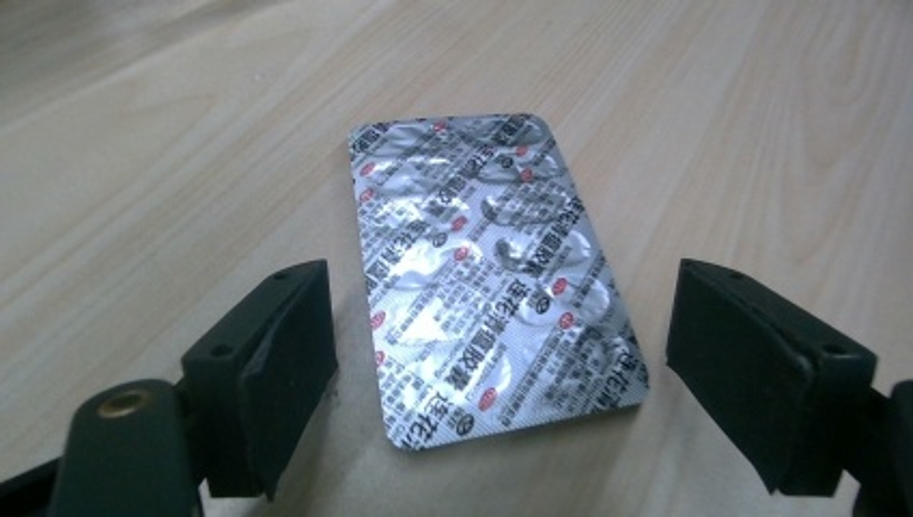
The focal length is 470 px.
the silver foil blister pack distance to camera: 10.1 centimetres
grip width for the silver foil blister pack: 5.7 centimetres
